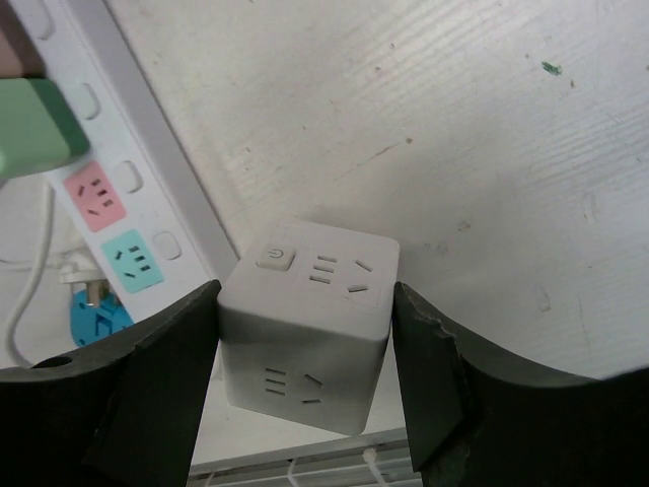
Prompt: Which of the surface at 331,245 and the surface at 109,233 is at the greater distance from the camera?
Response: surface at 109,233

Prompt: From the camera, how far is the surface at 255,65? In mm, please. Digits only.
Response: 195

Prompt: what is distance of the surface at 553,342 to the camera
In mm, please. Digits only.
Response: 196

Prompt: Is the surface at 195,285 nearer the camera than the surface at 194,416 is? Reply YES or NO.
Response: NO

Prompt: What distance separates the surface at 133,63 from the camera? In mm, please. Digits only.
Response: 211

